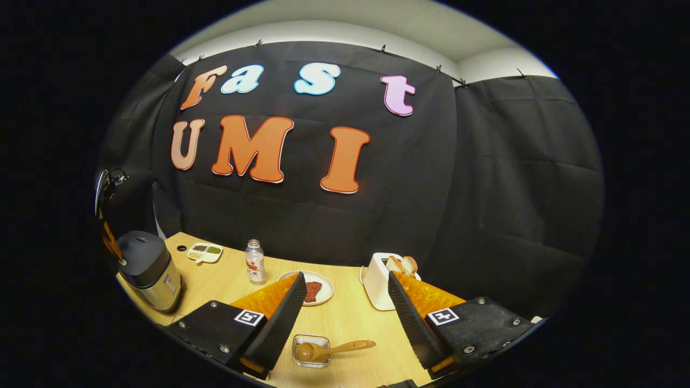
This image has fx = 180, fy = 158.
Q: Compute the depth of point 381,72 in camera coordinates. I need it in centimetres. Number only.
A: 62.3
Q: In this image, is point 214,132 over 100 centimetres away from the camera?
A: No.
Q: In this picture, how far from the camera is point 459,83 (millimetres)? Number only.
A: 750
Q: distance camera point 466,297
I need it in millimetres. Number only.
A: 509
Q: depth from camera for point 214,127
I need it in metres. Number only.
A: 0.557
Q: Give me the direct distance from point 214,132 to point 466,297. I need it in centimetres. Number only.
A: 140.5
